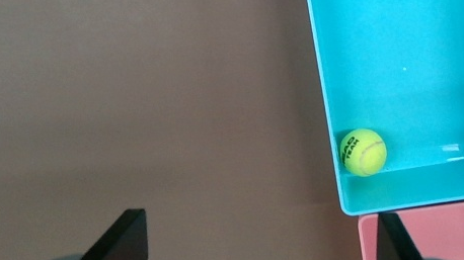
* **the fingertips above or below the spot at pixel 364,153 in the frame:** below
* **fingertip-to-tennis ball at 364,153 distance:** 39 centimetres
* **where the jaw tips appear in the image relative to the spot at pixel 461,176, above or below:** below
